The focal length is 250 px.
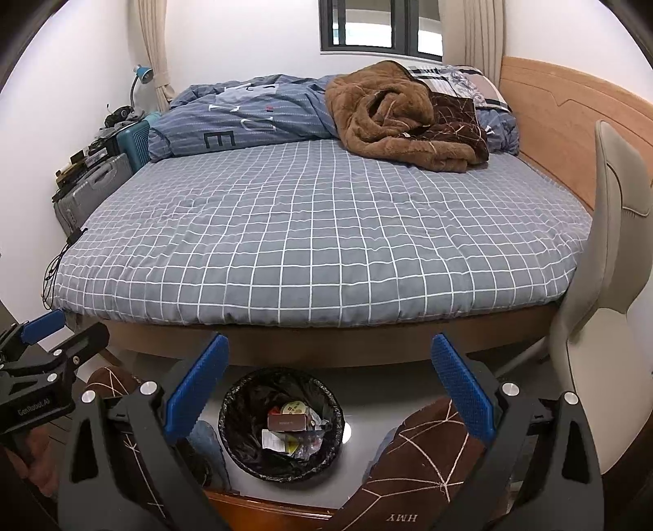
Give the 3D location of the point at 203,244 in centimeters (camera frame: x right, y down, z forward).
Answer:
(-27.3, -4.5, 47.9)

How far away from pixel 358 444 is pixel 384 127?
1.078 metres

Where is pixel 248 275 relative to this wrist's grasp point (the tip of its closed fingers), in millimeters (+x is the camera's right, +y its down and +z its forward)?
(-144, -21, 282)

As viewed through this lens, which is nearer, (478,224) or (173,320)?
(173,320)

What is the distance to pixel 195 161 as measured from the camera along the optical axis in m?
0.939

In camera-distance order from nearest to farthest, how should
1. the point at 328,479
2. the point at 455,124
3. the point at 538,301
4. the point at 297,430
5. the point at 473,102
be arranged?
the point at 538,301 → the point at 297,430 → the point at 328,479 → the point at 455,124 → the point at 473,102

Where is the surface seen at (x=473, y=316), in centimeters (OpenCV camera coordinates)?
(27.9, 10.1, 43.8)

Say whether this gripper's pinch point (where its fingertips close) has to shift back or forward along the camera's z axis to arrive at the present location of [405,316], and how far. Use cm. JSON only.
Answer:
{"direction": "forward", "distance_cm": 27.2}

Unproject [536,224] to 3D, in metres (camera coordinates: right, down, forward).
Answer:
(0.549, -0.113, 0.507)

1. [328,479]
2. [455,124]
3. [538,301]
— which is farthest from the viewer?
[455,124]

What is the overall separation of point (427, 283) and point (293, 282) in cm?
22.2

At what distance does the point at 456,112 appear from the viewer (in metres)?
0.902

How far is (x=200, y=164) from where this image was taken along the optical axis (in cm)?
90.3

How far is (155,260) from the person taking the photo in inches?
17.51

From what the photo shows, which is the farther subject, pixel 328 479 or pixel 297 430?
pixel 328 479

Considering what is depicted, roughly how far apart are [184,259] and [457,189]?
28.22 inches

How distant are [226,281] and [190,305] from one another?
8.2cm

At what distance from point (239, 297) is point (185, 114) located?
3.563ft

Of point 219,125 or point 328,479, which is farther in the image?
point 219,125

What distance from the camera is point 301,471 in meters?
0.382

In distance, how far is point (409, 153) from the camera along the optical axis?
0.745 m

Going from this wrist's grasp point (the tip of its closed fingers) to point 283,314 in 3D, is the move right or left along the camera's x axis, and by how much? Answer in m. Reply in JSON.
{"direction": "left", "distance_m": 0.081}

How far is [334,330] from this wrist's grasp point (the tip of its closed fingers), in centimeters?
32.9

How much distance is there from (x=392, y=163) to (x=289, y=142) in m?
0.494

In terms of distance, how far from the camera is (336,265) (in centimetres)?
42.4

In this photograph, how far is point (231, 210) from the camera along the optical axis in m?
0.579

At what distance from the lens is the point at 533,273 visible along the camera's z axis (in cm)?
39.8
